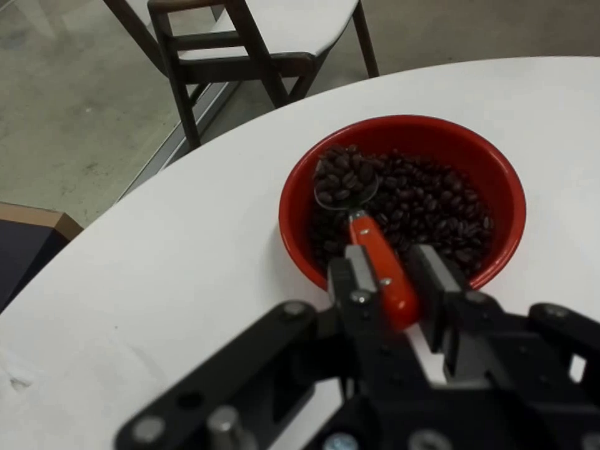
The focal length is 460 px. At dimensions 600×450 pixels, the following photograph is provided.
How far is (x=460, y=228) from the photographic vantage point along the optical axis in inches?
12.89

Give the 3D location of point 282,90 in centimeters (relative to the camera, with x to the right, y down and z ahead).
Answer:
(-4.0, -30.7, 104.5)

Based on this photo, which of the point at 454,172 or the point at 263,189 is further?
the point at 263,189

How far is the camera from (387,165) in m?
0.37

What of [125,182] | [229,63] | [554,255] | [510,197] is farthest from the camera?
[125,182]

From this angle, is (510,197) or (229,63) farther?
(229,63)

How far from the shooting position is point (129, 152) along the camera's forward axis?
1686mm

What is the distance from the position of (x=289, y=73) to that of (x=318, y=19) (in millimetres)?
160

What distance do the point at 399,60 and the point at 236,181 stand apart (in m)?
1.30

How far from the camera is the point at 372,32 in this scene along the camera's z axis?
1.68m

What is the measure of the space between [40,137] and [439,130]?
75.71 inches

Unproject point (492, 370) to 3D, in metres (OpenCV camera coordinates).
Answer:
(0.041, 0.031, 0.097)

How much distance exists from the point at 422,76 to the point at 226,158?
213 millimetres

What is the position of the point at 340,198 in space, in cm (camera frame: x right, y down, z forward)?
(3.1, -2.0, 34.7)

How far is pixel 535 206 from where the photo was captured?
353 mm

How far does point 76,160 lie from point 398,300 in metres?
1.83

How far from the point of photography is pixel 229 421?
3.33 inches

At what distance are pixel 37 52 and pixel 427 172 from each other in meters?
2.51

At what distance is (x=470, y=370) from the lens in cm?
10.9

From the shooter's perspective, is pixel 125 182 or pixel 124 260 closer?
pixel 124 260

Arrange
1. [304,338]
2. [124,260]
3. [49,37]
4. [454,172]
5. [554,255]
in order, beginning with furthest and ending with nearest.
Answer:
[49,37] > [124,260] > [454,172] > [554,255] > [304,338]

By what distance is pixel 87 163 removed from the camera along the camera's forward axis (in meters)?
1.70

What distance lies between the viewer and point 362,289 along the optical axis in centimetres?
13.4
